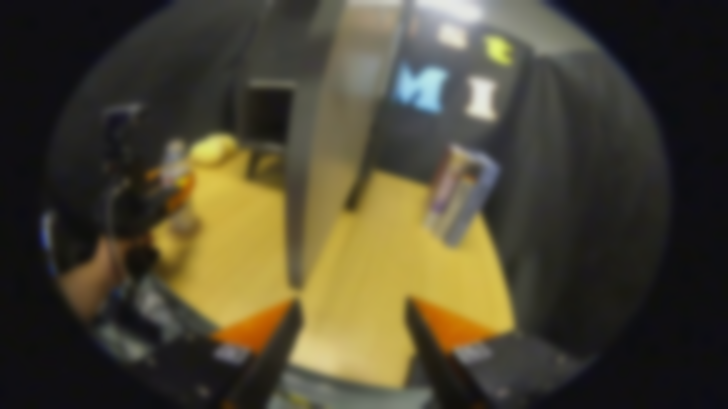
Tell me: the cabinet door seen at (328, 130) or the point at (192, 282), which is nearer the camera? The cabinet door seen at (328, 130).
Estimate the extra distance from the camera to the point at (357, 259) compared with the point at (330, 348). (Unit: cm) 17.7 centimetres.
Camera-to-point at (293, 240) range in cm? 14.6 centimetres.
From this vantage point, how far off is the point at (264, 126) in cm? 56.5 centimetres.
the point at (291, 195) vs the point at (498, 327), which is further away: The point at (498, 327).
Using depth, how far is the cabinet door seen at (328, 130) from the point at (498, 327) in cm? 47.5 centimetres.
